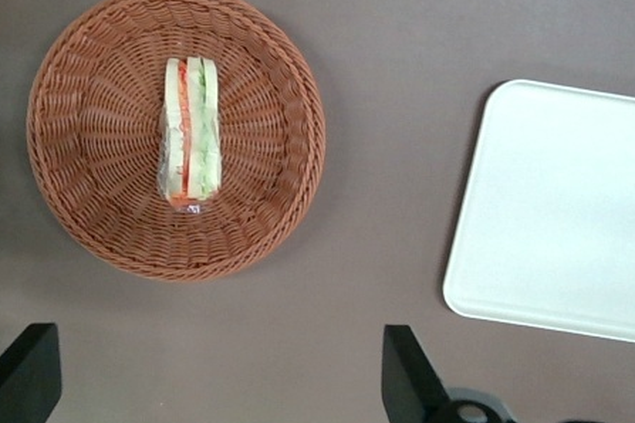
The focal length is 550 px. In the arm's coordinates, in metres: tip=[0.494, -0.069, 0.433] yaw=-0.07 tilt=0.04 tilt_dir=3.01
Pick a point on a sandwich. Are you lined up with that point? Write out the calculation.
Sandwich: at (189, 129)
Where the gripper would land: (268, 141)
Offset right in the picture ≈ -0.069 m
Offset up in the picture ≈ 0.021 m
Picture right, in the arm's axes = (cos(yaw), sin(yaw)) = (cos(-0.07), sin(-0.07)) = (0.998, -0.070)
Picture up, in the arm's axes = (-sin(yaw), cos(yaw)) = (0.070, 0.998)
Move = offset right · picture right + offset up · picture up = -0.069 · (0.998, -0.070) + 0.021 · (0.070, 0.998) = (-0.067, 0.026) m
New position = tip + move = (0.494, -0.069) + (-0.067, 0.026) = (0.427, -0.043) m
Distance to move = √((-0.067)² + 0.026²) = 0.072 m
Lined up (within 0.02 m)? 0.072 ≥ 0.02, so no
